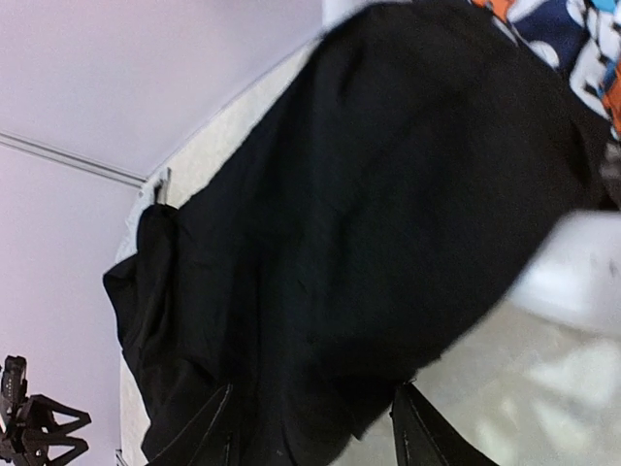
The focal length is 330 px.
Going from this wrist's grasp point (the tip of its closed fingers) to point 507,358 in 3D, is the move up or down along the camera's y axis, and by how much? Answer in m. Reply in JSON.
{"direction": "down", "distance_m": 0.021}

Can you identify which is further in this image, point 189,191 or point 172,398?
point 189,191

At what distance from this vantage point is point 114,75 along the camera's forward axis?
1.480 ft

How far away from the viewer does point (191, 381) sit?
0.342 meters

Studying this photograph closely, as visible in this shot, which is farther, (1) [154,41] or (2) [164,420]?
(1) [154,41]

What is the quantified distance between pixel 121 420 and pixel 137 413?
0.147 m

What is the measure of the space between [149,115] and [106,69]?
142 millimetres

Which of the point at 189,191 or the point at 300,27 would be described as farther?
the point at 189,191

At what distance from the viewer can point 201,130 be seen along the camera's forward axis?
1.870ft

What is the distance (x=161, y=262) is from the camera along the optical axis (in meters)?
0.482

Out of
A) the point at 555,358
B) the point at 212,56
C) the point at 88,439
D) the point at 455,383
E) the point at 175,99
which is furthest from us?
the point at 88,439

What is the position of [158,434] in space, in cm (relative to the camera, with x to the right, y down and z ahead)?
(-14.7, 19.4, 25.3)

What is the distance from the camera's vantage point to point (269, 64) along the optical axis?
450 mm

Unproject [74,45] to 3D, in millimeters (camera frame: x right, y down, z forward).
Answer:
(-374, -293, 368)

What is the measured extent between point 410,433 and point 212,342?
0.333 metres

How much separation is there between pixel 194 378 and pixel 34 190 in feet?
2.179

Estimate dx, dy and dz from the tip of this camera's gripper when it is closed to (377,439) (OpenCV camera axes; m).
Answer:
(0.046, 0.096, 0.109)

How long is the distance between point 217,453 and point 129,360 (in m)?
0.483

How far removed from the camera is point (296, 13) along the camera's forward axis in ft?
1.191

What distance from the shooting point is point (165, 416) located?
27.1 cm

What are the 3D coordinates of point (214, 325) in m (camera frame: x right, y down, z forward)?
(-0.113, 0.109, 0.365)

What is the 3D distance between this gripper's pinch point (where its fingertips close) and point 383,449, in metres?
0.153

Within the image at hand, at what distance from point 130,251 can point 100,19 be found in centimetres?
46.4

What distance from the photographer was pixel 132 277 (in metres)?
0.508

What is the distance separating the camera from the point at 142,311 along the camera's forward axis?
18.72 inches

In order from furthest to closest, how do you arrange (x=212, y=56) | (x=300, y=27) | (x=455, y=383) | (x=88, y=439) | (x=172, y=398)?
(x=88, y=439), (x=212, y=56), (x=300, y=27), (x=172, y=398), (x=455, y=383)

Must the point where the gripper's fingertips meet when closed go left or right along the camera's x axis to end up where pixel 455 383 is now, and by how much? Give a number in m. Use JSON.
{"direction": "right", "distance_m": 0.088}
